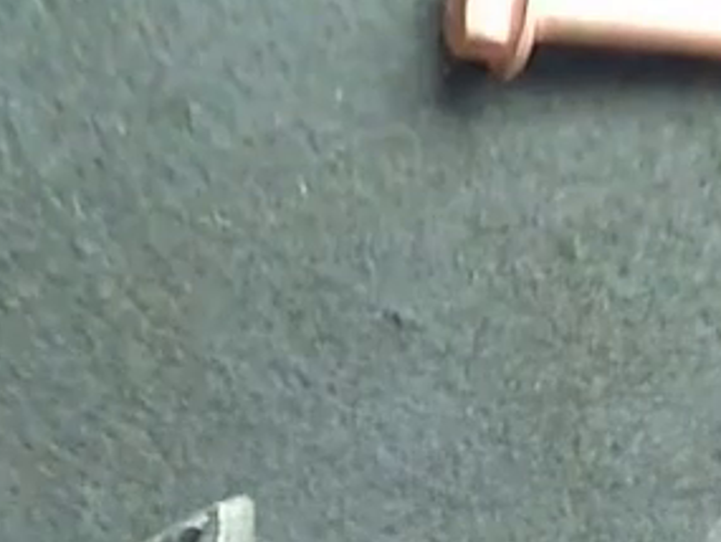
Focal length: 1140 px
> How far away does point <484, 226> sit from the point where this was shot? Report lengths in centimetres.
16.0 cm
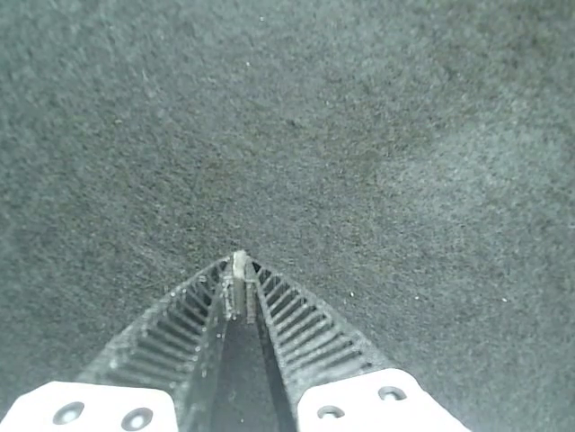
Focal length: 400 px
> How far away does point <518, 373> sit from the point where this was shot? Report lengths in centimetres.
13.0 cm
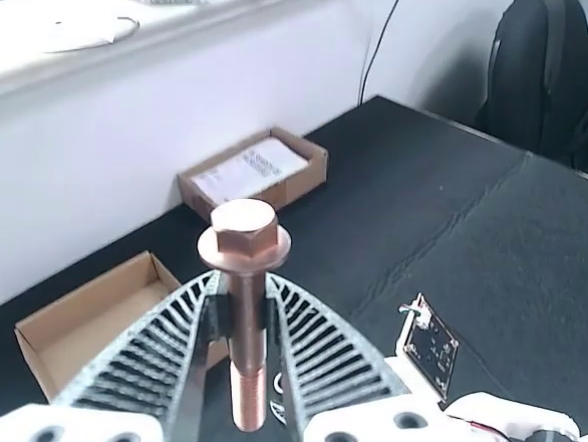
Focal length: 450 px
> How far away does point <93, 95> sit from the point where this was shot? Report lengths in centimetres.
50.1 cm
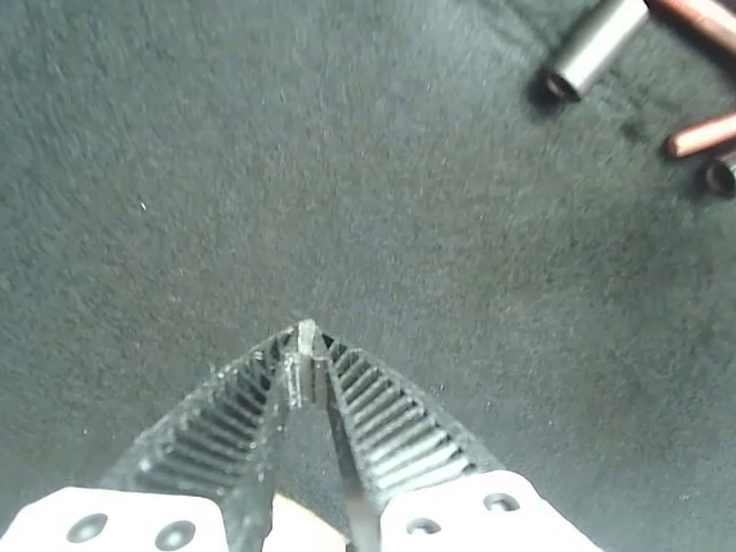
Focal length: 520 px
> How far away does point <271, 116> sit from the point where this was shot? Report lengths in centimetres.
18.3 cm
